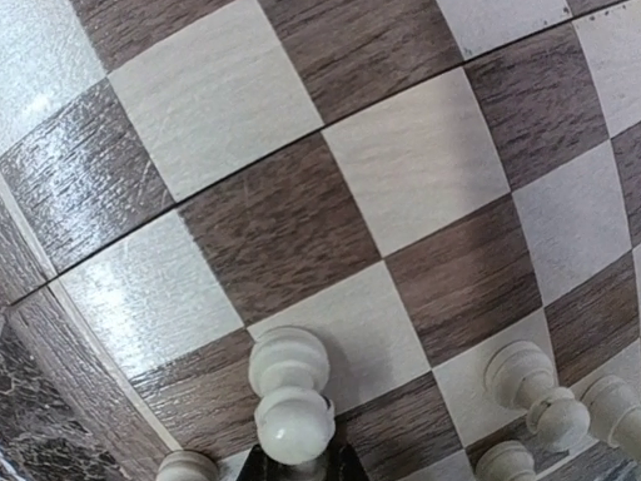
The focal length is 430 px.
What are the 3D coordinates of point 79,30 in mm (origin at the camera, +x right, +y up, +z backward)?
(-45, 40, -65)

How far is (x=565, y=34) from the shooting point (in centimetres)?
7.5

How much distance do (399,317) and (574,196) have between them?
4.8 cm

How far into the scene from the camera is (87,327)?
81 millimetres

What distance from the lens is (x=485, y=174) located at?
0.082 meters

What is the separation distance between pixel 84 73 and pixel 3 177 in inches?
1.11

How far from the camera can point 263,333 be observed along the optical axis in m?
0.086

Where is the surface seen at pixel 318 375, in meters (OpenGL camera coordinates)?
(0.000, -0.027, -0.082)

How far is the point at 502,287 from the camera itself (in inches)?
3.50

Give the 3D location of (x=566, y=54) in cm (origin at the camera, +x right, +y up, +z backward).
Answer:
(5.3, 4.0, -7.6)

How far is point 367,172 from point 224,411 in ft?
0.198

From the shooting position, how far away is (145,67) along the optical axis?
69 millimetres

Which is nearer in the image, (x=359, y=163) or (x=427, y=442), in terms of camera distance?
(x=359, y=163)

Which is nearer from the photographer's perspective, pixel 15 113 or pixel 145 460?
pixel 15 113

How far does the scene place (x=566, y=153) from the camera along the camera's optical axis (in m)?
0.082

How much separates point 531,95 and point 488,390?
2.67 inches

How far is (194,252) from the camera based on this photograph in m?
0.080

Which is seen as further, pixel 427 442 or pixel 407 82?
pixel 427 442

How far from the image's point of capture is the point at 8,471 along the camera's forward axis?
4.81 inches

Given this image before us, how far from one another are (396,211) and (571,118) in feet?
0.149

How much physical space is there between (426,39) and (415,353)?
0.065 m
